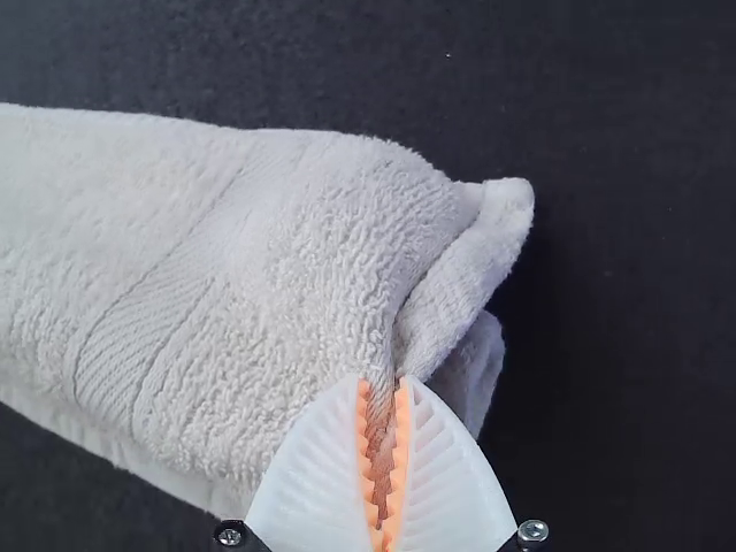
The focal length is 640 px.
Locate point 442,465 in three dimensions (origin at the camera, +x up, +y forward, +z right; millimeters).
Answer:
(-33, 114, 12)

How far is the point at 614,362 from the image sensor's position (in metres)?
0.159

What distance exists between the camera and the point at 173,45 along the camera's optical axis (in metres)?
0.231

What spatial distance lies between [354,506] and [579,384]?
80 millimetres

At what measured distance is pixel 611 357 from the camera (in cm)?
16.0

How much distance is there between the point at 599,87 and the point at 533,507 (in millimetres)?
129

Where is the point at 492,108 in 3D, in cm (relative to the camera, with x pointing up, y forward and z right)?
(5.7, 18.9, 3.6)

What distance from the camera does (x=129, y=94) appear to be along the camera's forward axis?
0.749ft

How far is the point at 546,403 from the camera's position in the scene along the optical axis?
0.160 meters

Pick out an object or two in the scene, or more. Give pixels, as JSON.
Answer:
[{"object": "towel", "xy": [254, 277]}]

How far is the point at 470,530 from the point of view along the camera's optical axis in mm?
99

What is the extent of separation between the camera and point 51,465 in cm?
19.0

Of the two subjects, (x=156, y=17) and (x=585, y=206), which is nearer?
(x=585, y=206)

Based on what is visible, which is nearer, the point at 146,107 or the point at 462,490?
the point at 462,490

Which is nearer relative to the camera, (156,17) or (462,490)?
(462,490)

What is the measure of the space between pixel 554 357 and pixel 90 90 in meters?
0.215

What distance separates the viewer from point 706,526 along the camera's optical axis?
0.455 feet

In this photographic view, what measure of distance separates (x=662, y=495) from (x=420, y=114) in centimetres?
13.6
